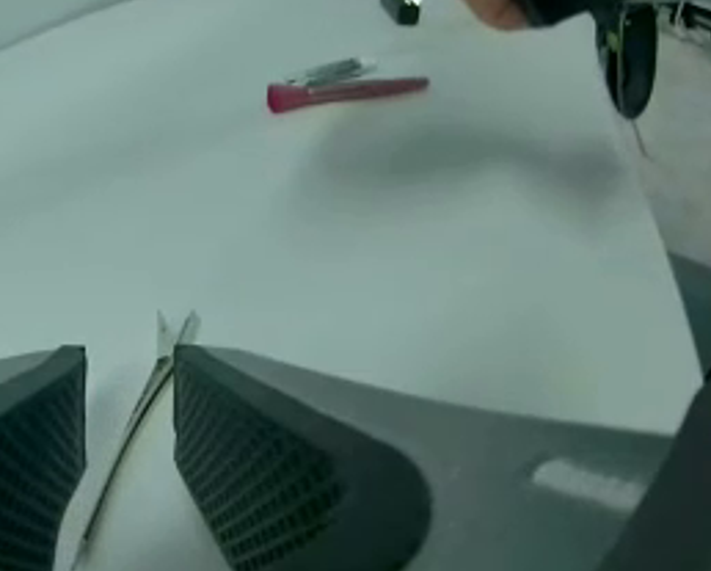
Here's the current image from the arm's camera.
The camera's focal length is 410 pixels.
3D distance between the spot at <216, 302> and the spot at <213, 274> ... 13 mm
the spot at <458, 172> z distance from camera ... 233 mm
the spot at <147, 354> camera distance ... 139 mm
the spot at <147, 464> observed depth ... 121 mm
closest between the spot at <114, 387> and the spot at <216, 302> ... the spot at <114, 387>
